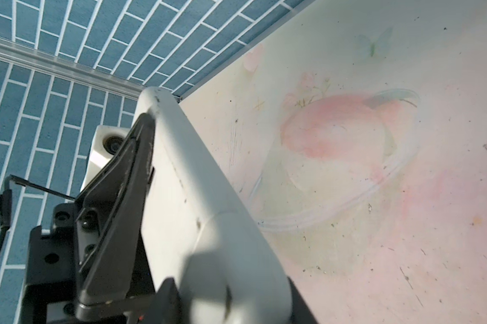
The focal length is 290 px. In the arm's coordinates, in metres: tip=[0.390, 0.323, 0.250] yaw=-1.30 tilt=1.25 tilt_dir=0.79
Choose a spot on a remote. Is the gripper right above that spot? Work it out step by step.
Remote: at (196, 213)
Going straight down, the gripper lands at: (220, 292)
Gap right in the image ≈ 0.007 m (measured in the arm's xy plane; from this camera angle, the point appears left of the landing spot)
Gap up in the image ≈ 0.021 m
Image right, in the arm's axes = (cos(yaw), sin(yaw)) = (cos(-1.30), sin(-1.30)) = (0.267, -0.964)
Image up, in the arm's axes = (-sin(yaw), cos(yaw)) = (0.964, 0.267)
Move = gap right × image right + gap up × image up = 0.007 × (0.267, -0.964) + 0.021 × (0.964, 0.267) = (0.022, -0.001) m
Goal = tip + move = (0.390, 0.323) + (0.022, -0.001) = (0.412, 0.322) m
Distance to move = √(0.022² + (-0.001)²) = 0.022 m
Lined up (within 0.02 m)? 0.022 ≥ 0.02, so no
